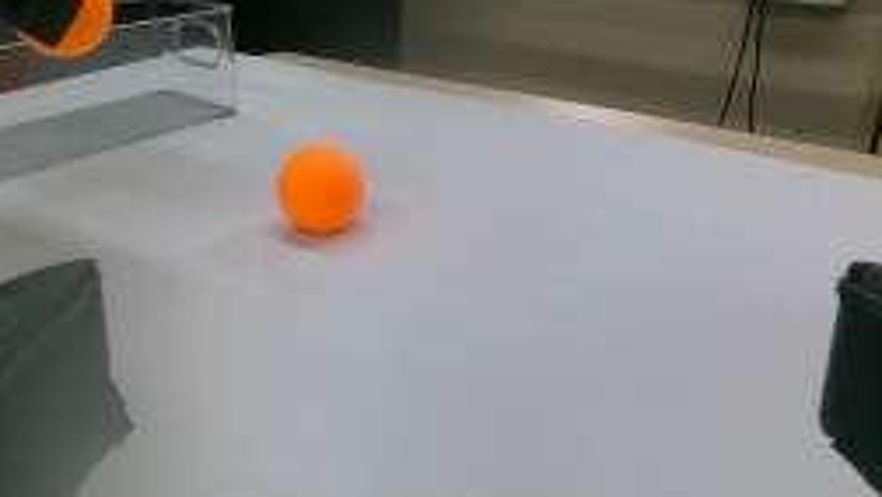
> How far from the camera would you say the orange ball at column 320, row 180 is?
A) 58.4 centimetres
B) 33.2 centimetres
B) 33.2 centimetres
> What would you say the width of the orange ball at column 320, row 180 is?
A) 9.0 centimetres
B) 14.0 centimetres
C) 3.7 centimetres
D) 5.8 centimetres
C) 3.7 centimetres
